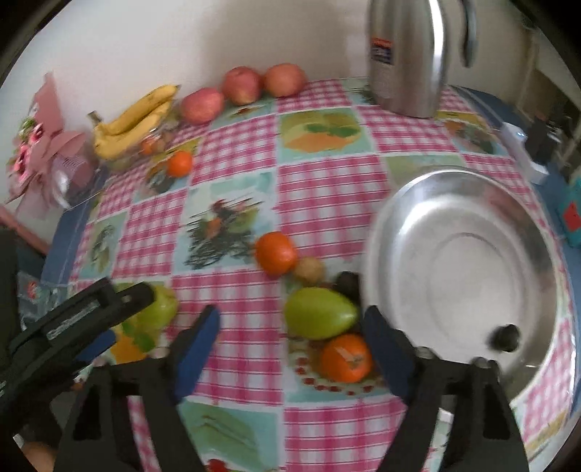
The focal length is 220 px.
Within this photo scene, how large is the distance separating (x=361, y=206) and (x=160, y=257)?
227 mm

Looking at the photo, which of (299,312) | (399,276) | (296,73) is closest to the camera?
(299,312)

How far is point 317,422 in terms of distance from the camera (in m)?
0.134

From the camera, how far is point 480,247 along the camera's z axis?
0.161 metres

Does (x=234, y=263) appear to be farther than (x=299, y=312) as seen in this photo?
Yes

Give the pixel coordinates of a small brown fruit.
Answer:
(309, 271)

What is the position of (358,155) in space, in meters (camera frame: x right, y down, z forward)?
(0.079, -0.108, 0.232)

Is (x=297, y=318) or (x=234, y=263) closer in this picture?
(x=297, y=318)

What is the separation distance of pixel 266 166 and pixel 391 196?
0.495ft

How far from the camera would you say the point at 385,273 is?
16.1cm

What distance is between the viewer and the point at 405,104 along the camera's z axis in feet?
0.788

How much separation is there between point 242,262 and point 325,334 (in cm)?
10.5

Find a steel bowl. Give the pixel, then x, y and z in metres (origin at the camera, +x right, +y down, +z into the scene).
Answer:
(461,268), at (0.158, 0.018, 0.160)

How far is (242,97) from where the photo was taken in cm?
31.6

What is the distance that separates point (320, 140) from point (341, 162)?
0.154ft

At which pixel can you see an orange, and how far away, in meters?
(346, 357), 0.126 meters

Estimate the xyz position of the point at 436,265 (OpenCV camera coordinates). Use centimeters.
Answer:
(13.0, 1.4, 16.7)

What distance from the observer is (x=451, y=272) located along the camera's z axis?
16.1 cm

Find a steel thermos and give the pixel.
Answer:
(406, 54)

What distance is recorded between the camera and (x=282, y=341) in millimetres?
169

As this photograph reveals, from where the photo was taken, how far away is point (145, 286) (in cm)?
14.4
